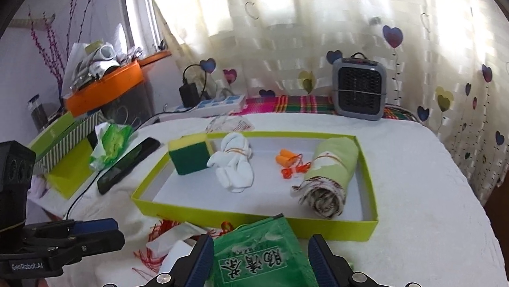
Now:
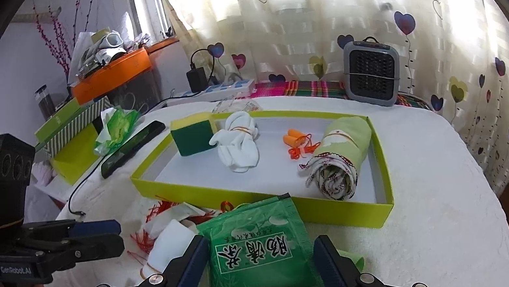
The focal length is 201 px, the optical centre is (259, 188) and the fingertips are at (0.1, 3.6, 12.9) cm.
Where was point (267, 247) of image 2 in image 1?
[264, 259]
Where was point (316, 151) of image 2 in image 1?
[307, 174]
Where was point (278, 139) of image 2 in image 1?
[271, 159]
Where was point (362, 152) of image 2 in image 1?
[349, 172]
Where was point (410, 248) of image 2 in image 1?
[394, 257]
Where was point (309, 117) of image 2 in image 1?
[300, 137]
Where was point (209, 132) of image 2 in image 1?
[206, 153]
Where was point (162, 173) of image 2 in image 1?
[160, 192]
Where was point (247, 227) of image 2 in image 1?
[246, 243]
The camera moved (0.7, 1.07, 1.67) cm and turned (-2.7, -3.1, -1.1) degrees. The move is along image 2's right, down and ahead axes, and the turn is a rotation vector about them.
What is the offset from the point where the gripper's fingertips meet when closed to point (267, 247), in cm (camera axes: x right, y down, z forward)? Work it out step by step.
Same point in image 1: (264, 259)
Lens distortion: small
With the camera's turn undone = (264, 259) rotated by (2.7, 3.1, 1.1) degrees = (273, 249)
Shift in x = 273 − 267 = 6 px, too small to triangulate
Depth ≈ 11.0 cm
Right of the camera = (x − centre x) × depth / focal length = (267 − 259) × 11.0 / 201 = 0.4 cm
Down from the camera = (y − centre y) × depth / focal length = (247 − 188) × 11.0 / 201 = 3.2 cm
From the fingertips = (right, down, depth) − fingertips = (0.4, 3.2, 11.0) − (0.1, 3.6, 12.9) = (0.3, -0.4, -1.9) cm
Between the fingers? yes
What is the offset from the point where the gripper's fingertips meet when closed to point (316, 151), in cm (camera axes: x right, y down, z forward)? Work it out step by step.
Same point in image 1: (307, 174)
Lens distortion: too large to triangulate
Depth ≈ 16.4 cm
Right of the camera ≈ 4.8 cm
Down from the camera ≈ -3.1 cm
From the fingertips = (right, down, depth) − fingertips = (4.8, -3.1, 16.4) − (0.1, 3.6, 12.9) = (4.7, -6.7, 3.5) cm
Between the fingers? no
